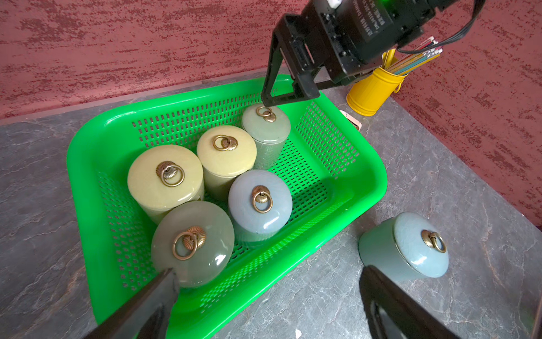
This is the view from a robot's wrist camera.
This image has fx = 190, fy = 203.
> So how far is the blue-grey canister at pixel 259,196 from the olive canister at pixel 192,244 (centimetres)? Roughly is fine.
8 centimetres
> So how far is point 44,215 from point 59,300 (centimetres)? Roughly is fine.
11 centimetres
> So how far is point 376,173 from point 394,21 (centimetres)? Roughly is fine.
20 centimetres
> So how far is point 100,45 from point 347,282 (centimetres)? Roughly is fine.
55 centimetres
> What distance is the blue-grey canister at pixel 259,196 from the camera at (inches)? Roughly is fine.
9 inches
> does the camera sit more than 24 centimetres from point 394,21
No
